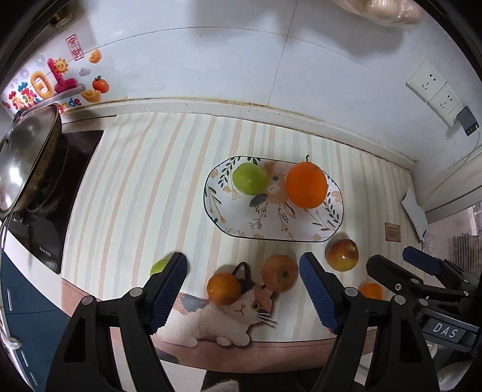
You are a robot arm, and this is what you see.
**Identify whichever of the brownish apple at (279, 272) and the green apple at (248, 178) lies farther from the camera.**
the green apple

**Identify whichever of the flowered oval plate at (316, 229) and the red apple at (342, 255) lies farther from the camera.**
the flowered oval plate

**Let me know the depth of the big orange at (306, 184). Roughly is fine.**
approximately 29 centimetres

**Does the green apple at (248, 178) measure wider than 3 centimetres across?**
yep

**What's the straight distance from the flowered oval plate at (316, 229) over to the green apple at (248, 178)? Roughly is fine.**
approximately 16 centimetres

